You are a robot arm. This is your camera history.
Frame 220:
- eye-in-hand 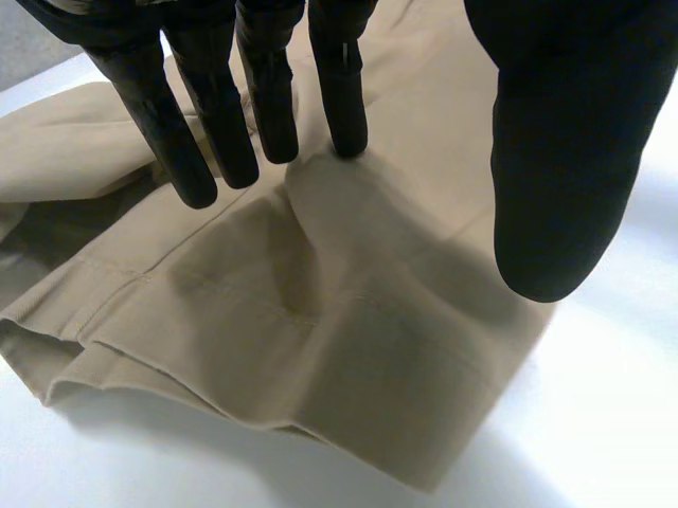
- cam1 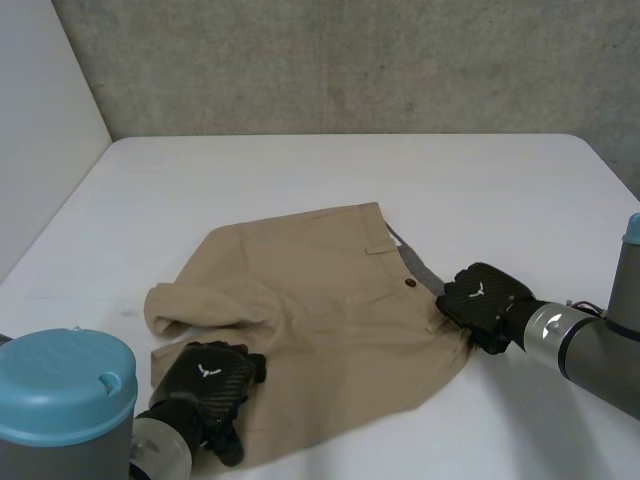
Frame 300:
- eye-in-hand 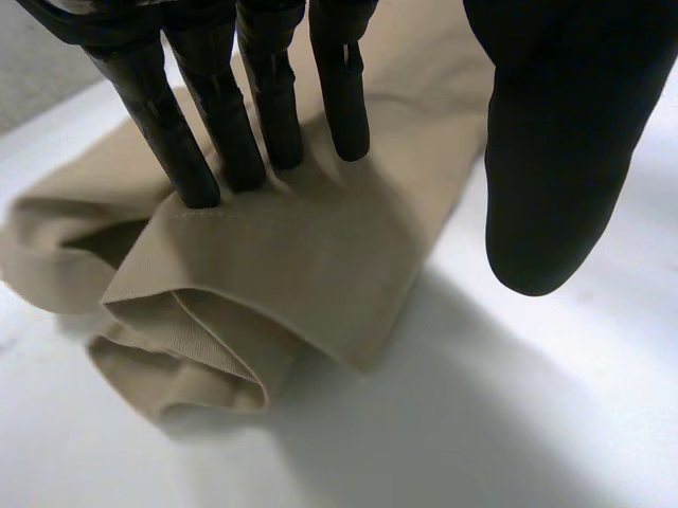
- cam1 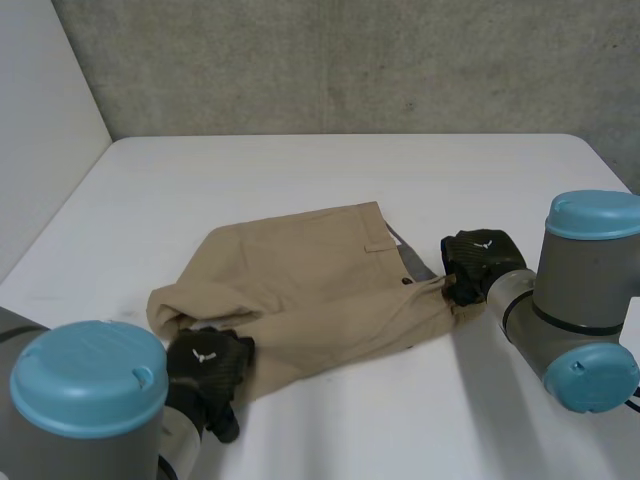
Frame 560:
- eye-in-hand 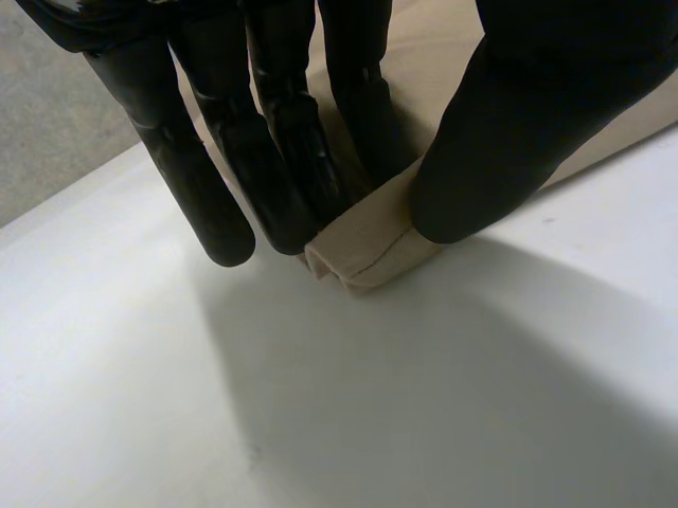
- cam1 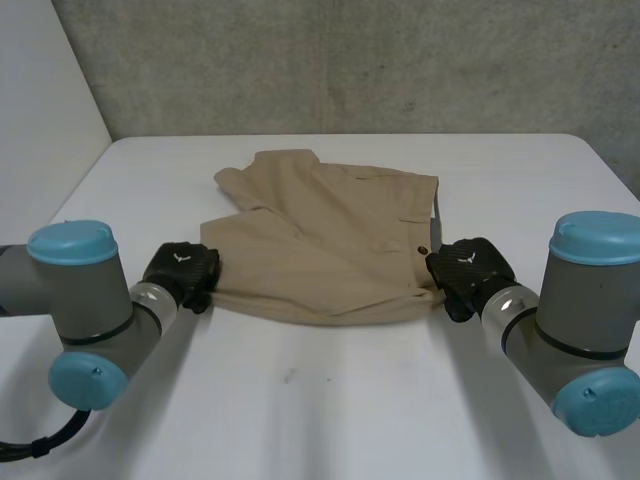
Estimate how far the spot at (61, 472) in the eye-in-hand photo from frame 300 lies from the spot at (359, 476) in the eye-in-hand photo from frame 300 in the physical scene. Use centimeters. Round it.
13 cm
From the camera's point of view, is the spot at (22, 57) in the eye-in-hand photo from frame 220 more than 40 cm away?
Yes
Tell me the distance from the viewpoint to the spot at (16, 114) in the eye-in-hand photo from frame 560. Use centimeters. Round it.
50 cm
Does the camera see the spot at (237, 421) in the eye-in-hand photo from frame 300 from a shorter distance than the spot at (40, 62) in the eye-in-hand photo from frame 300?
Yes
